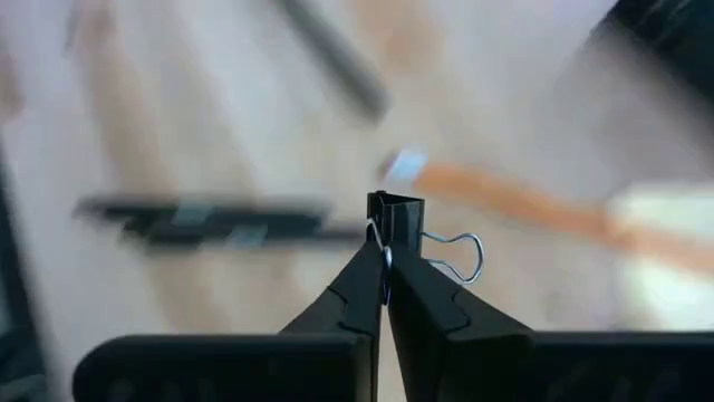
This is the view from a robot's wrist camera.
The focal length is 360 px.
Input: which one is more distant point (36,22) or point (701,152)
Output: Point (36,22)
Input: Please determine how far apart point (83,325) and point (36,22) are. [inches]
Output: Around 8 inches
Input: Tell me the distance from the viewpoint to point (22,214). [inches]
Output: Around 8 inches
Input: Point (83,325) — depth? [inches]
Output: Around 8 inches
